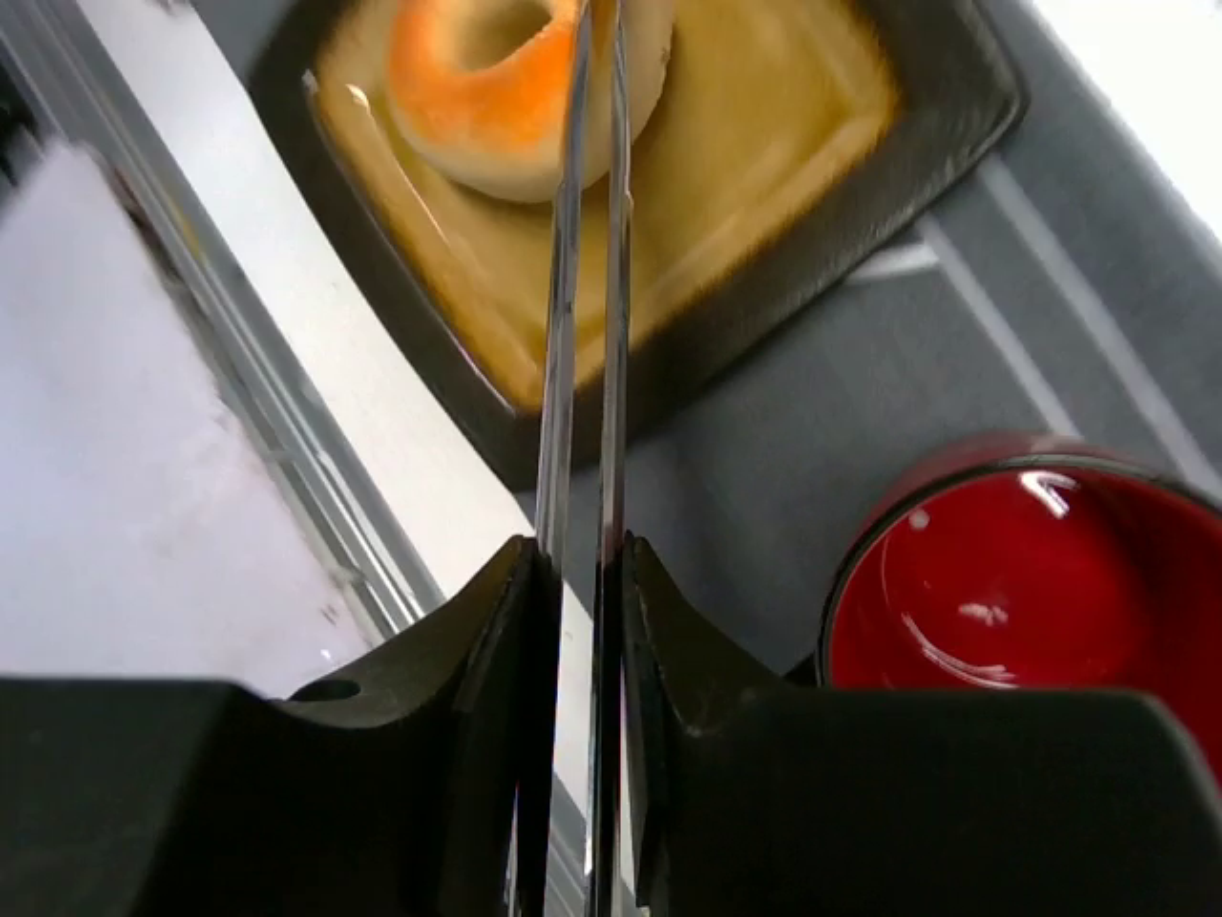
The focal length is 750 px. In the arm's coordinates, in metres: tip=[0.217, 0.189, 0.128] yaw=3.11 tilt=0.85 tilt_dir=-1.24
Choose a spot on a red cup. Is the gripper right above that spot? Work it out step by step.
Red cup: pixel (1024, 562)
Going straight down, the gripper lands at: (716, 486)
Gap right in the picture ≈ 0.094 m
Gap up in the picture ≈ -0.016 m
Picture right, in the arm's axes = (cos(yaw), sin(yaw)) = (cos(3.11), sin(3.11)) = (-1.000, 0.032)
Picture up, in the arm's axes = (-sin(yaw), cos(yaw)) = (-0.032, -1.000)
Move = gap right × picture right + gap up × picture up = 0.094 × (-1.000, 0.032) + (-0.016) × (-0.032, -1.000) = (-0.093, 0.019) m
Target = tip + move = (0.217, 0.189) + (-0.093, 0.019) = (0.124, 0.208) m
Length of the move = √((-0.093)² + 0.019²) = 0.095 m
Lined up (within 0.02 m)? 0.095 ≥ 0.02, so no
